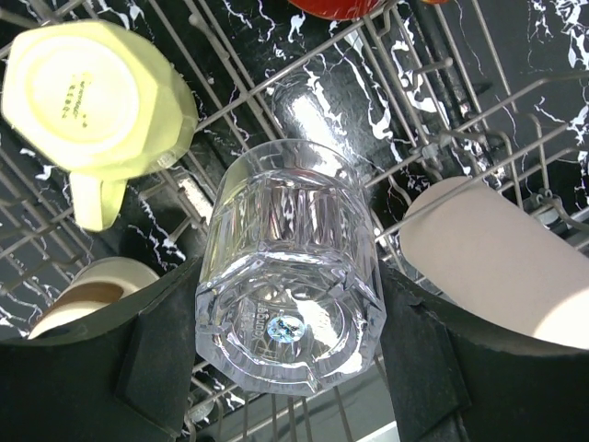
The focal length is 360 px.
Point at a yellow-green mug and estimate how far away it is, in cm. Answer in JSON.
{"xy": [92, 101], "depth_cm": 15.3}
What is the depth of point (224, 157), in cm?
31.2
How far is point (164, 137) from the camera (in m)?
0.18
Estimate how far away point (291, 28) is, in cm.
28.4
